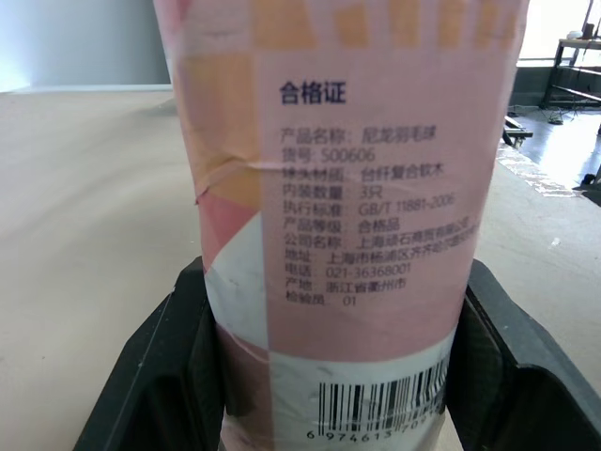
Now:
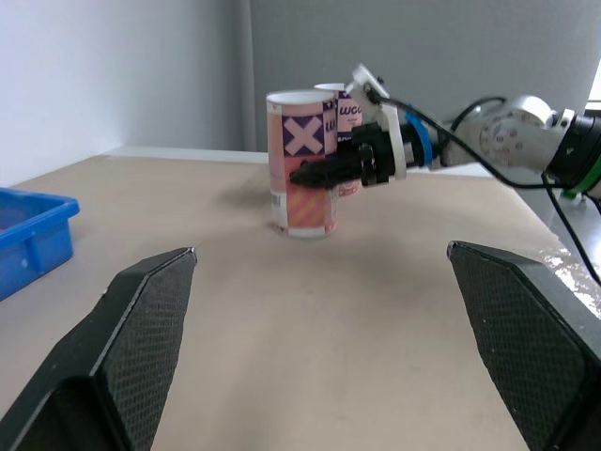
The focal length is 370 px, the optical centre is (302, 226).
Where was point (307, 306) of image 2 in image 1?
hidden
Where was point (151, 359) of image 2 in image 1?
on the gripper
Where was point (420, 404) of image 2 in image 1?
hidden
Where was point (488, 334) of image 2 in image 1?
on the gripper
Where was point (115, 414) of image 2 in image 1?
on the gripper
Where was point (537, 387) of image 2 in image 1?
on the gripper
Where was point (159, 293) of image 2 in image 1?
on the gripper
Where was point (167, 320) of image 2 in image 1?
on the gripper
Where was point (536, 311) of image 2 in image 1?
on the gripper
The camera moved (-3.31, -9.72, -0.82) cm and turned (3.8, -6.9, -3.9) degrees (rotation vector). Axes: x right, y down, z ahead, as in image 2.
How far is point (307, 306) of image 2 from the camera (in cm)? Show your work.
Match in image 1: hidden, so can't triangulate
Depth by eye ≈ 28.9 cm
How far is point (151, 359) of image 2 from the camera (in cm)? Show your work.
Match in image 1: it moves with the camera, so can't triangulate
Depth by eye ≈ 7.2 cm
